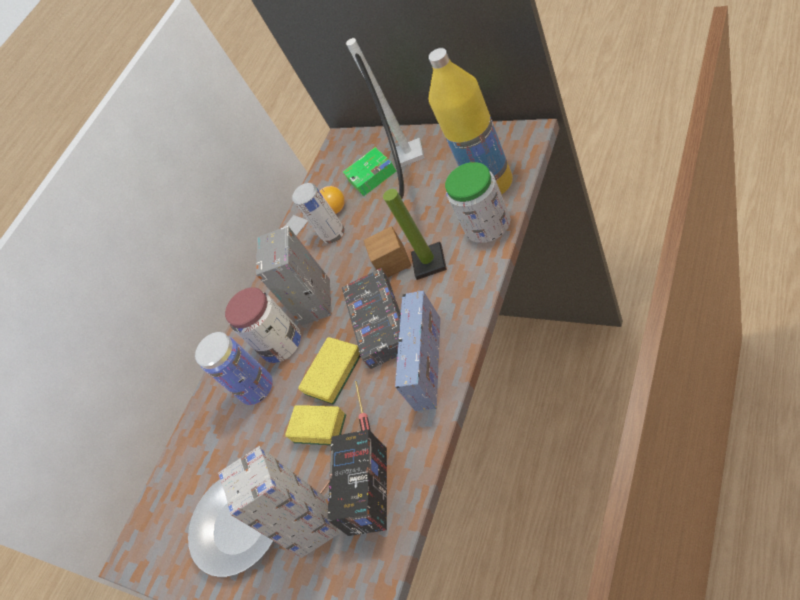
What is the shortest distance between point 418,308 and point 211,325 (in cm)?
66.4

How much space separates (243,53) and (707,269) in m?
3.160

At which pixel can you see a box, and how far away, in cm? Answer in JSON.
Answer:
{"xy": [358, 483], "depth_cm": 107.1}

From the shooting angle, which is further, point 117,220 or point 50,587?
point 50,587

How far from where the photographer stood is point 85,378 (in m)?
1.390

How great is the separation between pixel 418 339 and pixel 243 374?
325mm

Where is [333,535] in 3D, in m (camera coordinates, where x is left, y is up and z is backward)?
(0.102, -0.361, -1.114)

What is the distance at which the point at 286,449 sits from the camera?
1.246 metres

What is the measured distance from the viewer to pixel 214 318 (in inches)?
66.00

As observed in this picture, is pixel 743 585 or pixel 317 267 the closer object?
pixel 317 267

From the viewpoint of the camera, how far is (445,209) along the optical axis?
142.5 centimetres

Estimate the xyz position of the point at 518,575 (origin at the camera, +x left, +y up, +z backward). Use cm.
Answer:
(-29.0, -67.4, -177.8)

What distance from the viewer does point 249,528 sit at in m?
1.181

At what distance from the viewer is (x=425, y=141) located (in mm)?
1564

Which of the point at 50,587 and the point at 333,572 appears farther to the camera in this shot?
the point at 50,587

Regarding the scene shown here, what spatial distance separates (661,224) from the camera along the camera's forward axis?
219.5 centimetres

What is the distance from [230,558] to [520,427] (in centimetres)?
103.3

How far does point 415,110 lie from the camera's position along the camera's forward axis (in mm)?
1583
